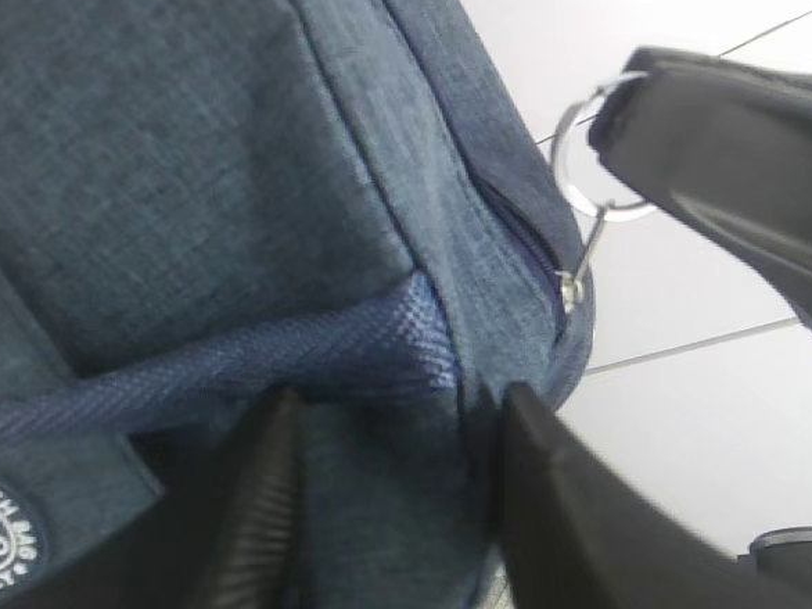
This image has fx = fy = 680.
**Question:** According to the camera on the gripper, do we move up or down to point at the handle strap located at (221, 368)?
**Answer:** Up.

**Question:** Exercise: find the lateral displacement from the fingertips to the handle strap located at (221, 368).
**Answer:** 29 millimetres left.

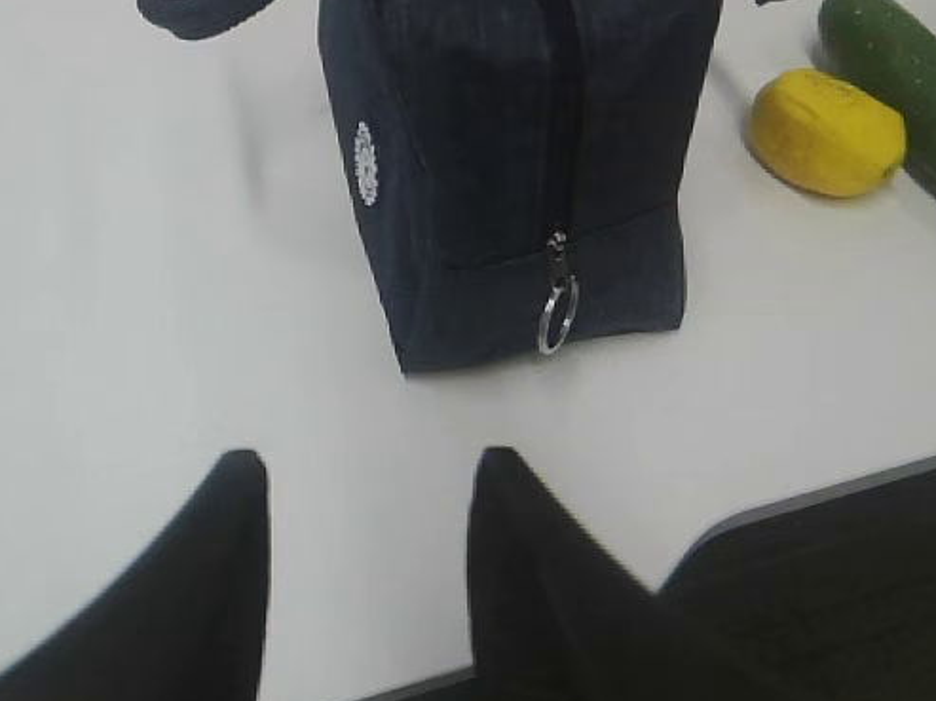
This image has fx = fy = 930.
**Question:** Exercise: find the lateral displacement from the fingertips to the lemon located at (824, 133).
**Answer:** 219 millimetres right.

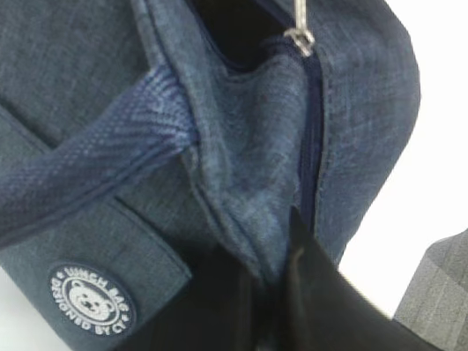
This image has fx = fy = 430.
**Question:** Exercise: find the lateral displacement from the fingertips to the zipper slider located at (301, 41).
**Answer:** 9 millimetres right.

